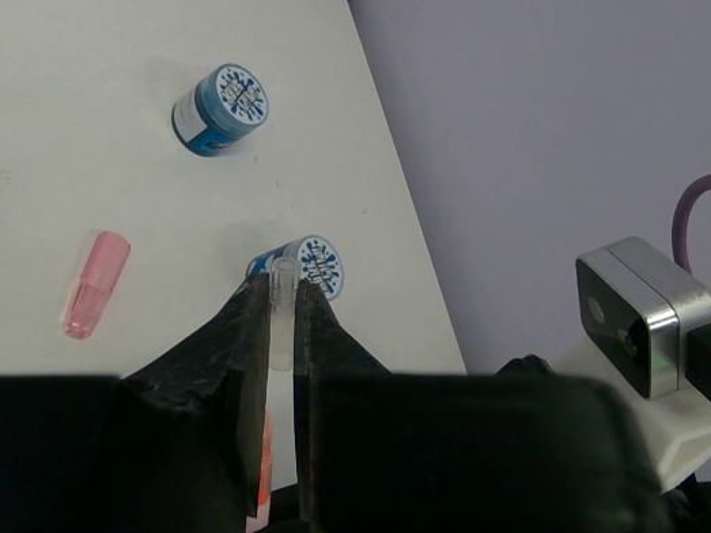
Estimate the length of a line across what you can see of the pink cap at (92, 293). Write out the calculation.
Physical span ≈ 8.5 cm
Edges: (74, 338), (117, 233)
Apparent span = √((117 − 74)² + (338 − 233)²) = 113 px
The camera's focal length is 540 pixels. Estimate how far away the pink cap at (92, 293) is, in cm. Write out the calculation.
Distance from the camera = focal length × physical span ÷ apparent span = 540 × 8.5 ÷ 113 = 40.6 cm
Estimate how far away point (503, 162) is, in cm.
72.8
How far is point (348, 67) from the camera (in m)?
0.77
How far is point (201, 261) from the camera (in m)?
0.48
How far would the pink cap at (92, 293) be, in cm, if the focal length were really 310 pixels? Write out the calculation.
Distance from the camera = focal length × physical span ÷ apparent span = 310 × 8.5 ÷ 113 = 23.3 cm
